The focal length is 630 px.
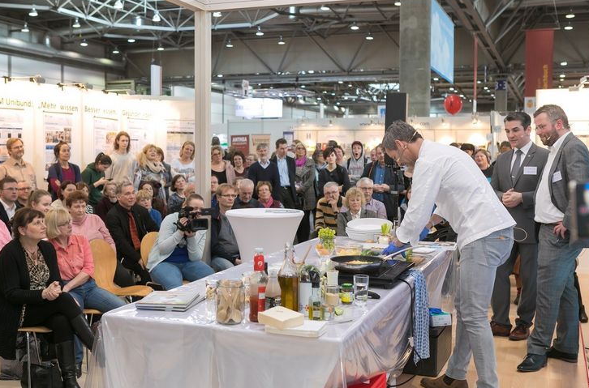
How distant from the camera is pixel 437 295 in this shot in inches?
158

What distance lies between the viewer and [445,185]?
3158mm

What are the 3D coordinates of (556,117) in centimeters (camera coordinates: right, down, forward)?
(153, -45, 367)

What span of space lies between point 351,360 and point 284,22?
1515 centimetres

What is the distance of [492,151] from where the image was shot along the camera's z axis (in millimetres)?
11972

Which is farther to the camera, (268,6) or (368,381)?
(268,6)

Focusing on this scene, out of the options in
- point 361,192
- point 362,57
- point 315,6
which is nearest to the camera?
point 361,192

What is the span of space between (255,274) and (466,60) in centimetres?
1725

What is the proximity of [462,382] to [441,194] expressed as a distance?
109cm

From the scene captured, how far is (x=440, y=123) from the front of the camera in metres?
13.3

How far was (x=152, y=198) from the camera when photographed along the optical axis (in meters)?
6.75

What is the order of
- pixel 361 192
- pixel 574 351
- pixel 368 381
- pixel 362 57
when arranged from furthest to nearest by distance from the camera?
pixel 362 57
pixel 361 192
pixel 574 351
pixel 368 381

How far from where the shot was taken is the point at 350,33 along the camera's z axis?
18.3 meters

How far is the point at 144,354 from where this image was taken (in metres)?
2.37

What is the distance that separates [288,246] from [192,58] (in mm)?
18495

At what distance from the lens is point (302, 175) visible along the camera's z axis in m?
7.72

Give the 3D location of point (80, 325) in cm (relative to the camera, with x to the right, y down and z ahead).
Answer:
(-120, 74, 353)

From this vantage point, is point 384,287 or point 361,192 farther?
point 361,192

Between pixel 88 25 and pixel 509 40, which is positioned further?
pixel 509 40

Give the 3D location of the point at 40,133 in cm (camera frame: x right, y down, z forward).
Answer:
(-382, -92, 945)

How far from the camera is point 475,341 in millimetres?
3206

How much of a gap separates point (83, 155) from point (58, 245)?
22.5 ft

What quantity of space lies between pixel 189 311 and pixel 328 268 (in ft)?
2.30
